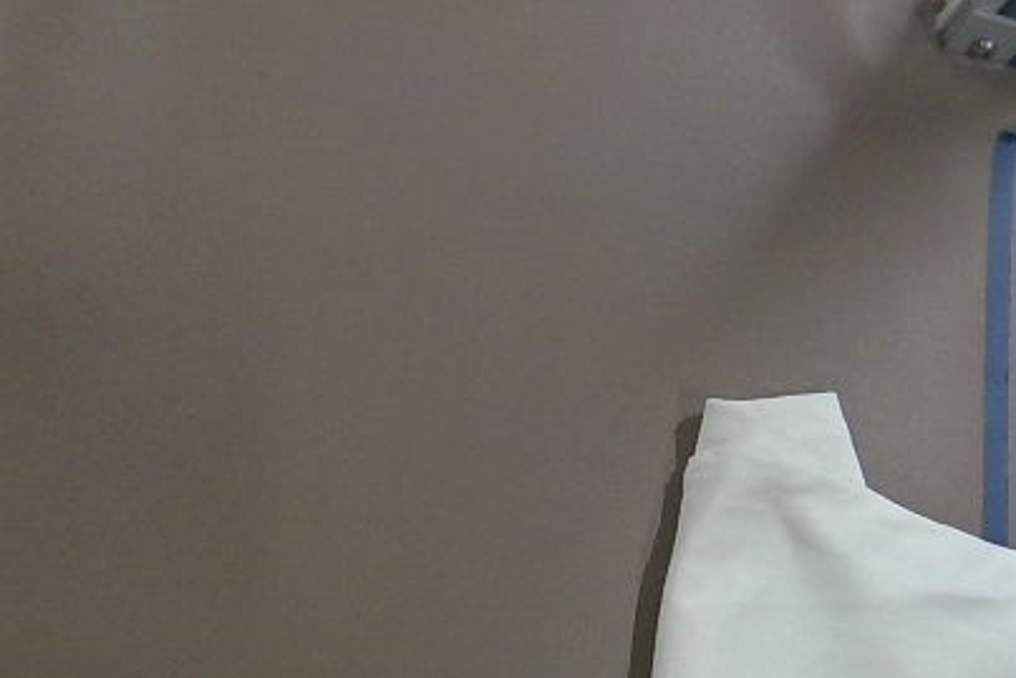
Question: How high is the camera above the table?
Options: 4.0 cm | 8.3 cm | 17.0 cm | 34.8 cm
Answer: 34.8 cm

